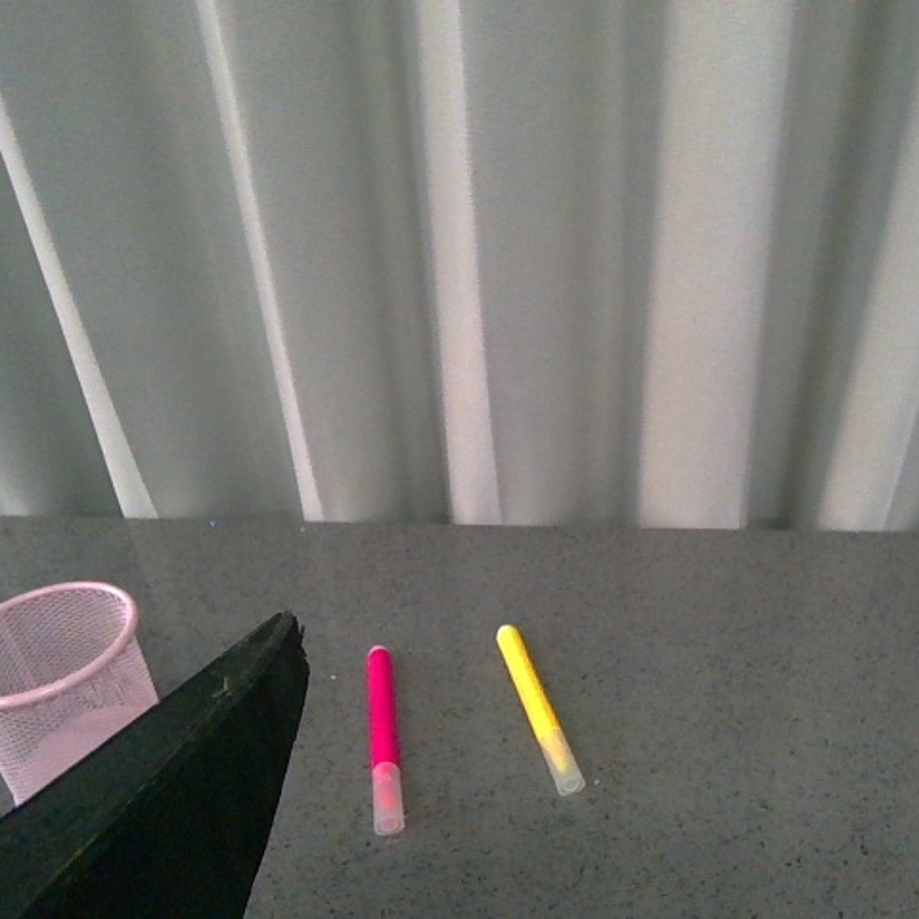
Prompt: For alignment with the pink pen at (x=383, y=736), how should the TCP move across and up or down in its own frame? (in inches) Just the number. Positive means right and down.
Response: -4.0, 11.2

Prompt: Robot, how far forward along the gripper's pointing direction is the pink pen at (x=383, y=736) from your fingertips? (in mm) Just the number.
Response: 228

